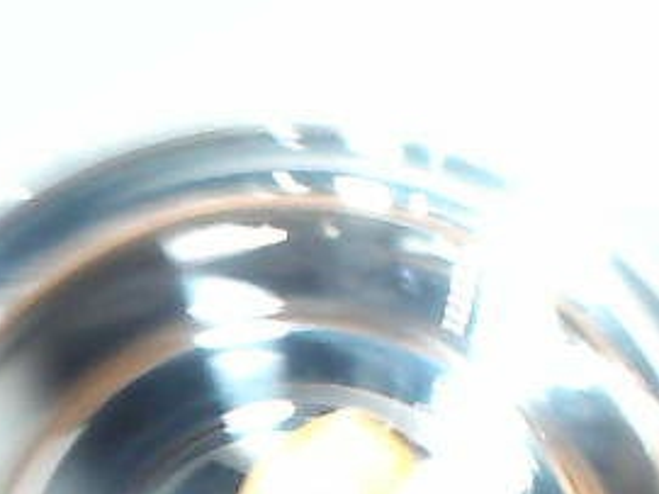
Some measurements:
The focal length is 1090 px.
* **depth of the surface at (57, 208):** 11.7 in.
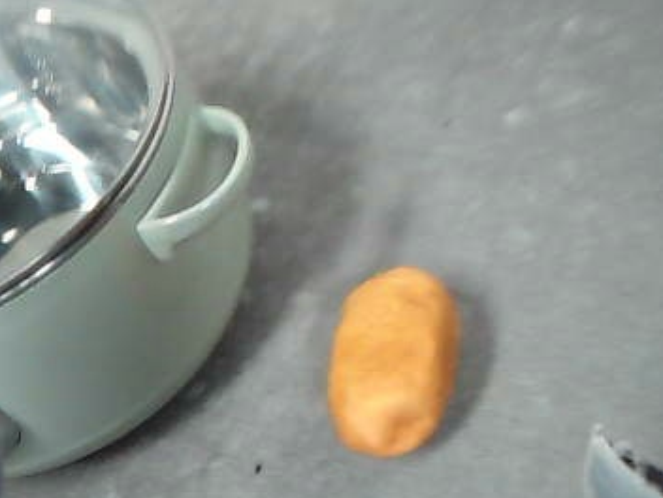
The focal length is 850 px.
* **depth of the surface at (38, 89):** 18.2 in.
